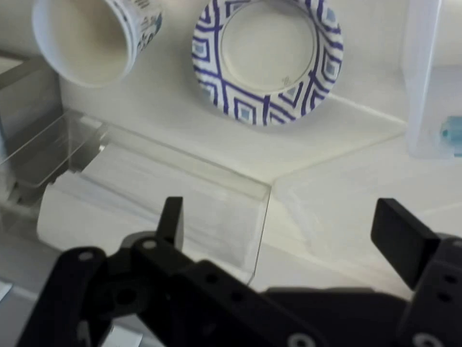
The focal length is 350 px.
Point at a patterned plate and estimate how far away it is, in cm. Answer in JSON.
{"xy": [267, 47], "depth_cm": 38.3}
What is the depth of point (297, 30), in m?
0.365
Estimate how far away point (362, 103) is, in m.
0.396
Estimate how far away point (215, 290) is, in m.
0.087
